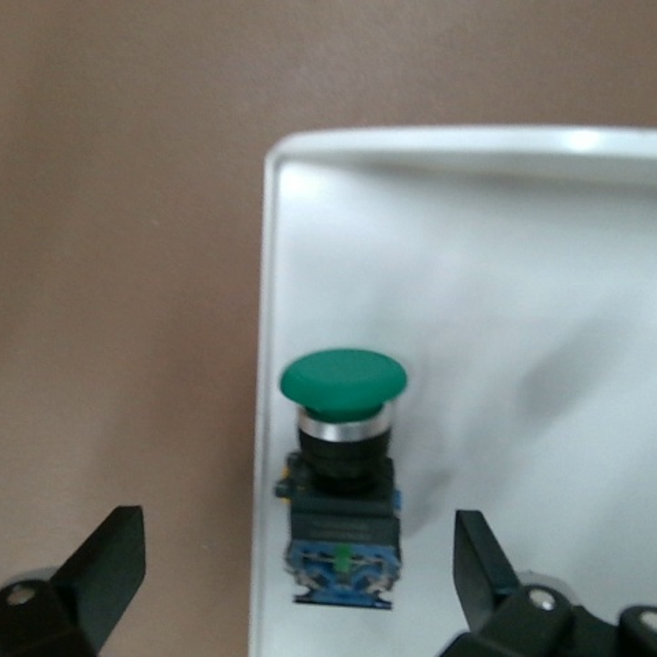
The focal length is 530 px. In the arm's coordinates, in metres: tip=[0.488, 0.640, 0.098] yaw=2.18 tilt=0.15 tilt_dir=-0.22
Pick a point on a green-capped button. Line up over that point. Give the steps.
Green-capped button: at (342, 383)
Going straight down, the gripper lands at: (313, 491)
Offset right in the image ≈ 0.011 m
Offset up in the image ≈ 0.038 m
Image right, in the arm's axes = (cos(yaw), sin(yaw)) = (cos(2.18), sin(2.18)) = (-0.572, 0.820)
Image up, in the arm's axes = (-sin(yaw), cos(yaw)) = (-0.820, -0.572)
Move = offset right * image right + offset up * image up = 0.011 * (-0.572, 0.820) + 0.038 * (-0.820, -0.572) = (-0.037, -0.013) m
Goal = tip + move = (0.488, 0.640) + (-0.037, -0.013) = (0.451, 0.627) m
Distance to move = sqrt((-0.037)^2 + (-0.013)^2) = 0.039 m
Lined up already (within 0.02 m)? 0.039 >= 0.02, so no
